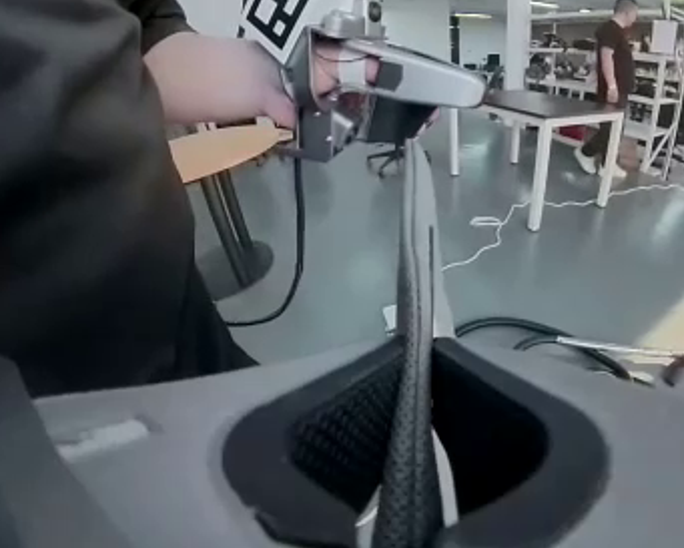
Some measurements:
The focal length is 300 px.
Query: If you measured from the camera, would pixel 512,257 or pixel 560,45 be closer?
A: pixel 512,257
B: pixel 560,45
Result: A
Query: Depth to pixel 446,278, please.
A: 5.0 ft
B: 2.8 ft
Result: A
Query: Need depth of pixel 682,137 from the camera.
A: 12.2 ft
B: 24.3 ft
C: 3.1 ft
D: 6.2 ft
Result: D
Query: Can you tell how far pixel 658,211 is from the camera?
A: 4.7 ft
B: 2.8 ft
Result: A
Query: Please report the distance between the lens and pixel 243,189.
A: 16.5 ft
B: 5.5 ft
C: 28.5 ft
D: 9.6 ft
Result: D
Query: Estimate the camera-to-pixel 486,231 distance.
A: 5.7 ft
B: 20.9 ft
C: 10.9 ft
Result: A
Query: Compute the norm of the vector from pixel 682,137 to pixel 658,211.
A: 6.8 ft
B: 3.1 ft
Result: A
